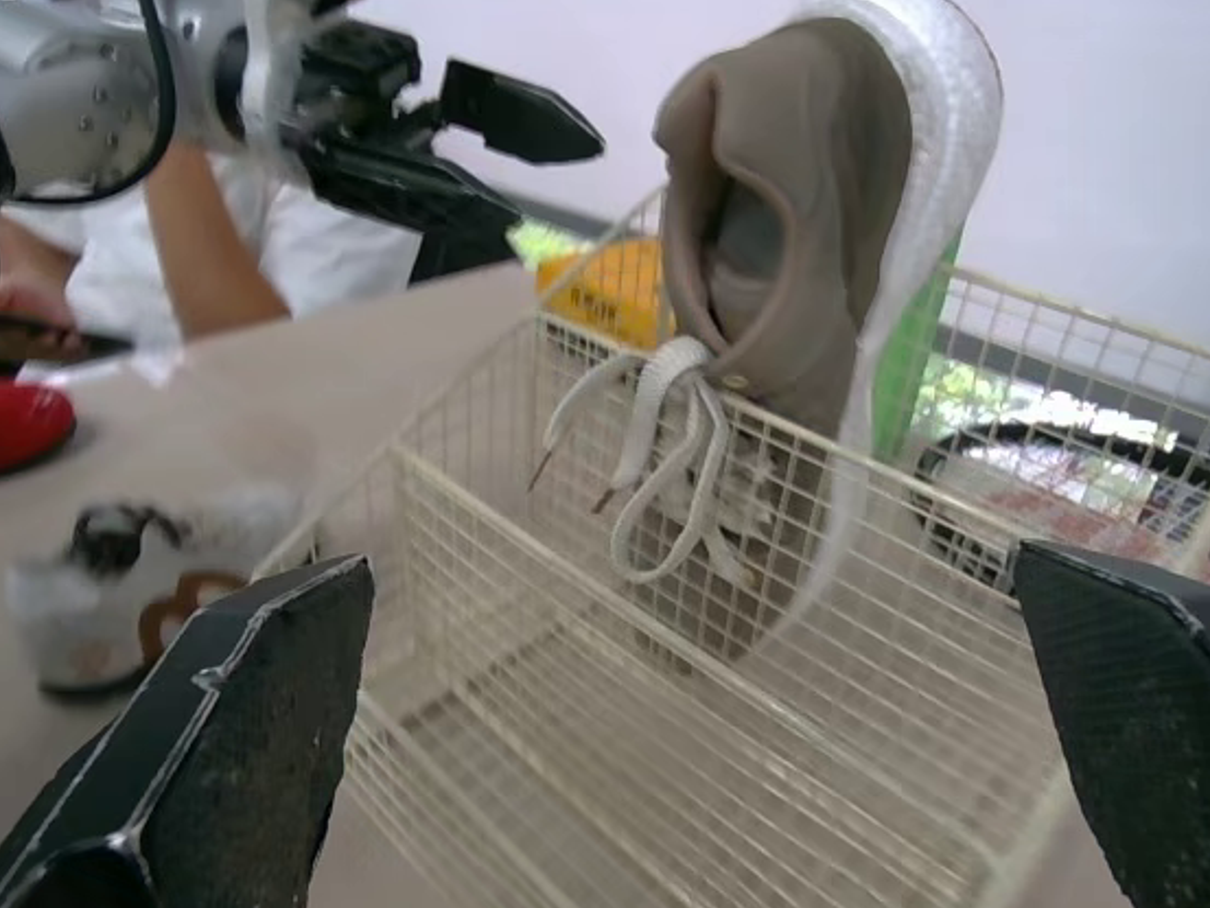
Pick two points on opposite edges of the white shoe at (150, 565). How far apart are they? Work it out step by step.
Physical size ≈ 12.7 cm
Edges: (29, 657), (253, 488)
Size in pixels = √((253 - 29)² + (657 - 488)²) = 281 px
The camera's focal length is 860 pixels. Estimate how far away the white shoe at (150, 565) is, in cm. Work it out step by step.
Distance from the camera = focal length · physical size / size in pixels = 860 · 12.7 / 281 = 38.9 cm
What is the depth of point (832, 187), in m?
0.235
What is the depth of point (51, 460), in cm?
53.6
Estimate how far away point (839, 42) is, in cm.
23.4
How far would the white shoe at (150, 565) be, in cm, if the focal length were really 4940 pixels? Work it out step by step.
Distance from the camera = focal length · physical size / size in pixels = 4940 · 12.7 / 281 = 223.3 cm
